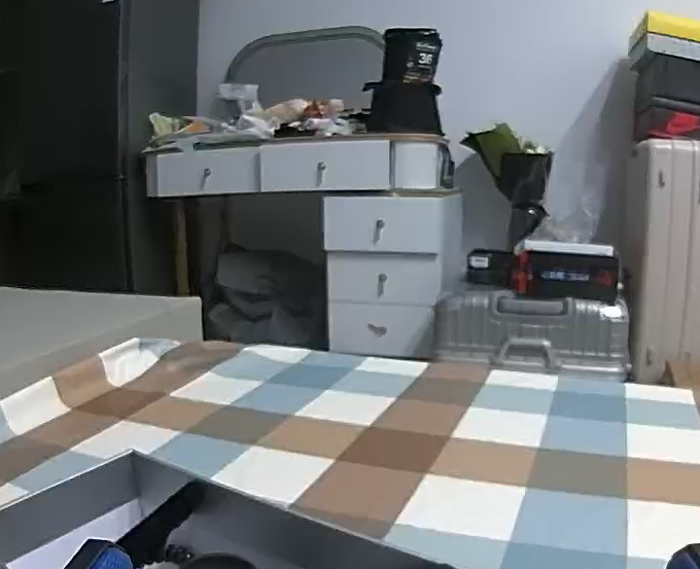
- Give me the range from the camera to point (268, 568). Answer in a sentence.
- The depth of point (268, 568) is 23.6 centimeters.
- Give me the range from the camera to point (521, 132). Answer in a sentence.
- The depth of point (521, 132) is 204.2 centimeters.
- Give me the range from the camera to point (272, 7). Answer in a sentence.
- The depth of point (272, 7) is 224.0 centimeters.
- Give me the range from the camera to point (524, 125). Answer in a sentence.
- The depth of point (524, 125) is 203.4 centimeters.
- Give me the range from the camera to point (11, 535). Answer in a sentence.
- The depth of point (11, 535) is 22.3 centimeters.
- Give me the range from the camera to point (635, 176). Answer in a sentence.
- The depth of point (635, 176) is 165.6 centimeters.
